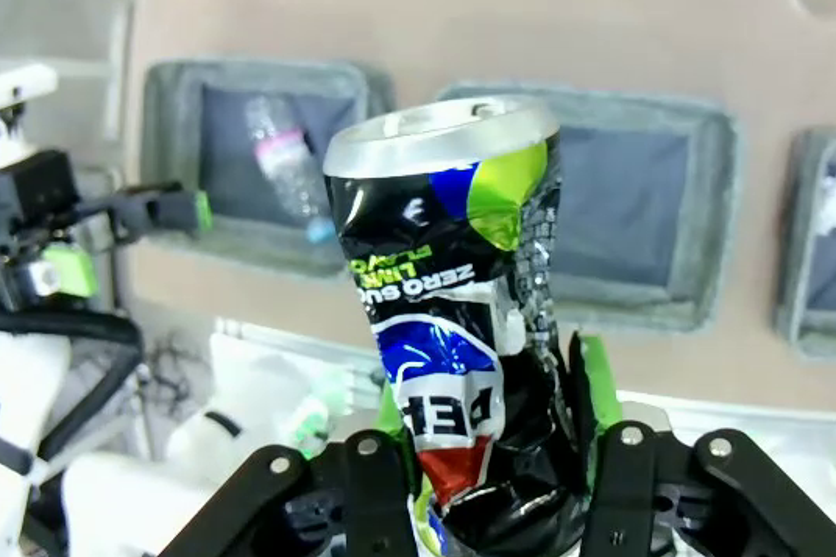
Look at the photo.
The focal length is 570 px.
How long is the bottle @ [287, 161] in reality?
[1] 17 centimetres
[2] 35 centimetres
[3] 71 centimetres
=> 1
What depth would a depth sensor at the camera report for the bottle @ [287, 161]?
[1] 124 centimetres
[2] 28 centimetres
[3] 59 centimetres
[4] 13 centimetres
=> 3
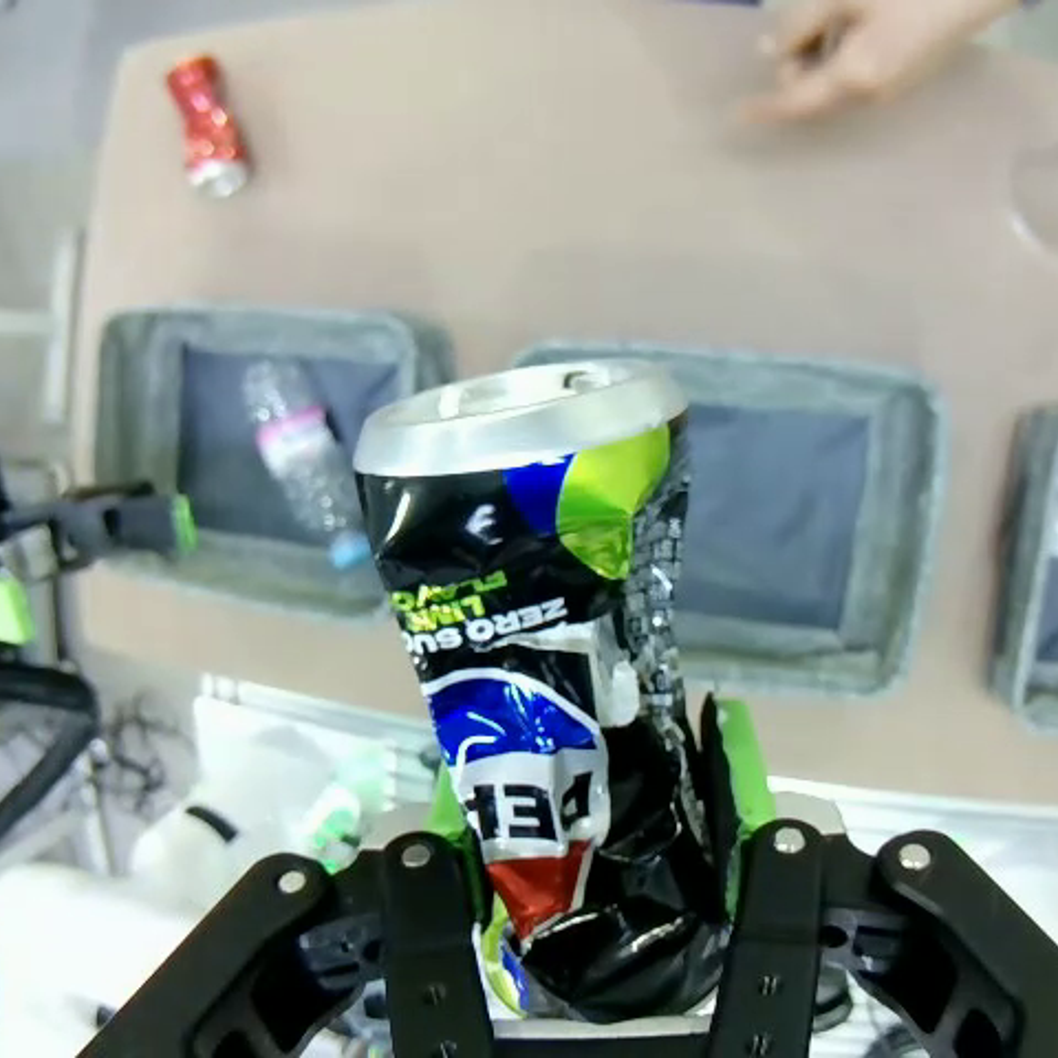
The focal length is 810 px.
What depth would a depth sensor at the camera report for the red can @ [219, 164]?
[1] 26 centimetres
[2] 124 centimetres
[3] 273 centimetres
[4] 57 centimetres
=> 4
